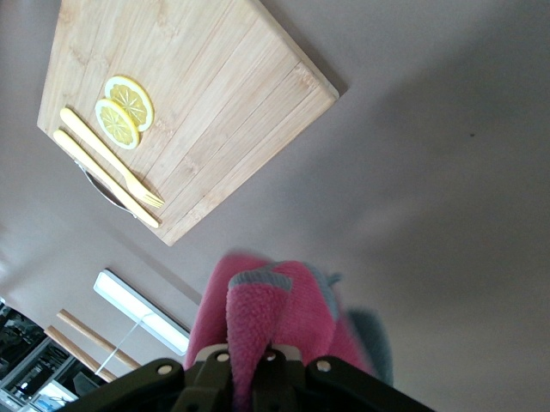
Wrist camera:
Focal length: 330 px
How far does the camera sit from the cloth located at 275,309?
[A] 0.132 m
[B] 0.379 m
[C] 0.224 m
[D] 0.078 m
[A]
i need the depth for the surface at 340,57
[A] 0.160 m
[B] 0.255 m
[B]
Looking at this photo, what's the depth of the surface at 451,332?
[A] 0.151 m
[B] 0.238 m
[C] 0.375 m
[C]
